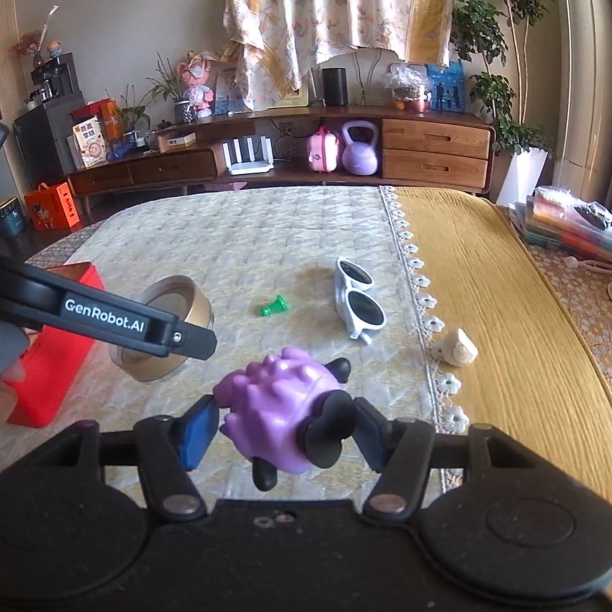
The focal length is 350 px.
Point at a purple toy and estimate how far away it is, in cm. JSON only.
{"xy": [289, 419], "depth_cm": 11.6}
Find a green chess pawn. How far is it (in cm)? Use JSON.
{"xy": [276, 307], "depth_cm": 34.1}
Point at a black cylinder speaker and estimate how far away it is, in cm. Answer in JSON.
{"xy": [334, 77], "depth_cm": 144.5}
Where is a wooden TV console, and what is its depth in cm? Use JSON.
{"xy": [428, 149], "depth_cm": 134.5}
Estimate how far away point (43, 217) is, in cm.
201.9
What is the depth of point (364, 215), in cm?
49.2
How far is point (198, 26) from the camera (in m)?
1.396
